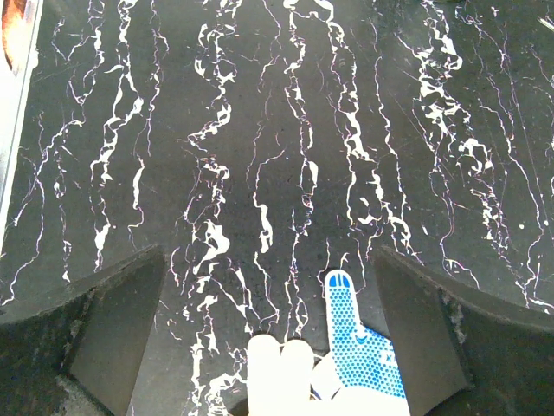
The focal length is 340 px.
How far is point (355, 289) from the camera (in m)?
0.344
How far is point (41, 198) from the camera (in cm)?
38.1
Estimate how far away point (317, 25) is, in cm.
43.2
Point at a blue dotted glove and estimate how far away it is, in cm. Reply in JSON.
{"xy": [364, 359], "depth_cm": 31.2}
